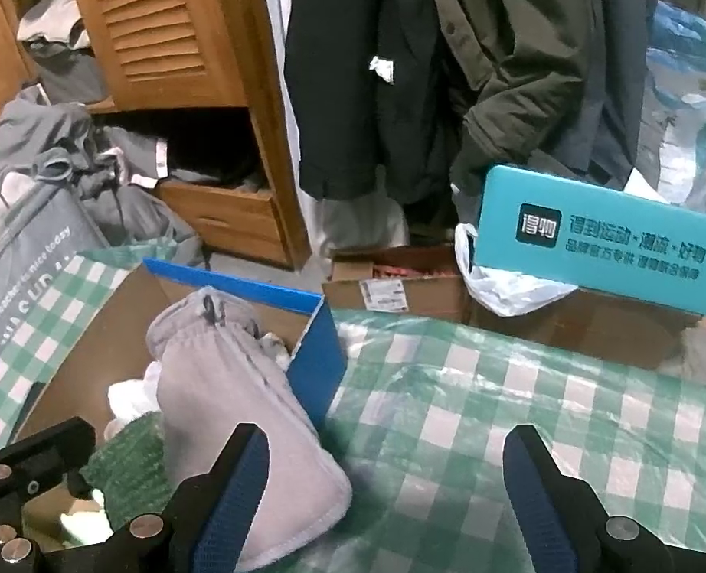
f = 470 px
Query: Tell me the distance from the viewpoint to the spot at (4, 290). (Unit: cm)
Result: approximately 58.0 cm
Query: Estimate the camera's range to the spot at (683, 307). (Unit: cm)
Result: approximately 50.3 cm
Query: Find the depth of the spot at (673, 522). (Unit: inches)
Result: approximately 12.1 in
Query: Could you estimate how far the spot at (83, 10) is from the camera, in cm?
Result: approximately 72.6 cm
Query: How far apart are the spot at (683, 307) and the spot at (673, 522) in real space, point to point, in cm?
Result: approximately 30.5 cm
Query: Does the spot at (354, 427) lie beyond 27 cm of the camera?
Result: yep
